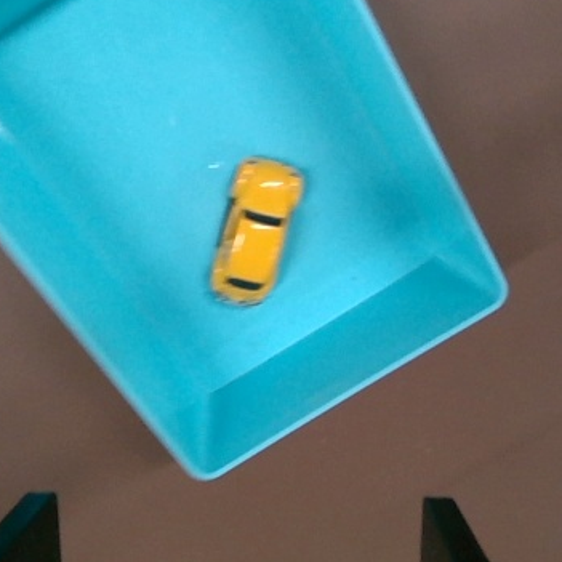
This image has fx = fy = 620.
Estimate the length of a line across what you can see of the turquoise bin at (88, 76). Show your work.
True size ≈ 24.3 cm
Edges: (16, 262), (383, 42)
Size in pixels = √((383 - 16)² + (262 - 42)²) = 428 px
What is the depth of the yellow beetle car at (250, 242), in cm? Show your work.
True size ≈ 10.6 cm
Edges: (233, 301), (275, 162)
Size in pixels = √((275 - 233)² + (301 - 162)²) = 145 px
Depth = focal length × true size / size in pixels = 620 × 10.6 / 145 = 45.3 cm
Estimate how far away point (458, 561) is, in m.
0.118
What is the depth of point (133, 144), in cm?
43.9
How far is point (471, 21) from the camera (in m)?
0.438
